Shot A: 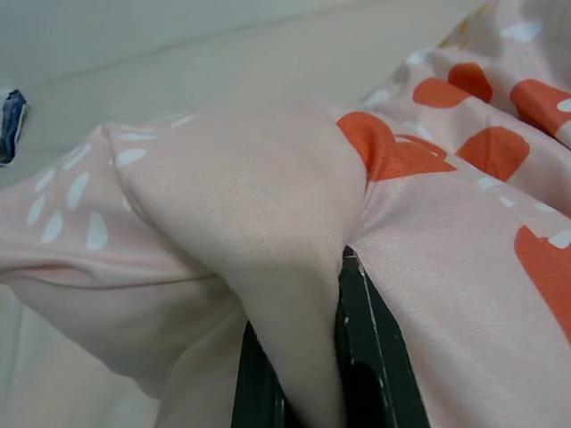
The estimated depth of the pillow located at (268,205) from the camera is 7.7 cm.
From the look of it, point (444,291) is 9.6 cm from the camera.
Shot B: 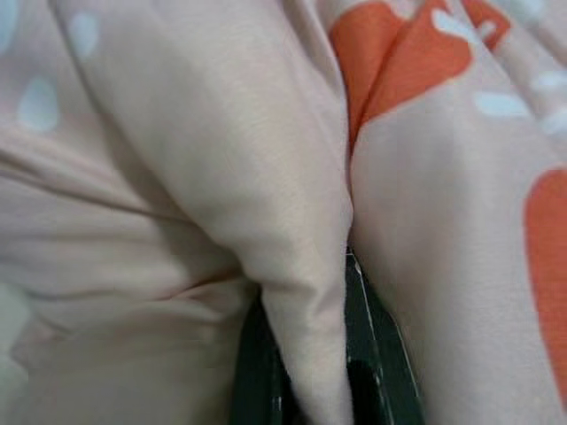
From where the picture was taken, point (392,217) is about 7.5 cm away.
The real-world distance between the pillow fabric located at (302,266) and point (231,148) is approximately 2.4 cm.
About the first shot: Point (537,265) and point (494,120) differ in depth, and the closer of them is point (537,265).
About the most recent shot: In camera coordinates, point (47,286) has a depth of 9.4 cm.
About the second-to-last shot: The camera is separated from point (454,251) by 10.5 cm.
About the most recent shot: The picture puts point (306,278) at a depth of 6.3 cm.
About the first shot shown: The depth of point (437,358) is 8.6 cm.
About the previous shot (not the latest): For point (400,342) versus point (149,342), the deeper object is point (149,342).
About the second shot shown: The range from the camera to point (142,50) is 6.8 cm.
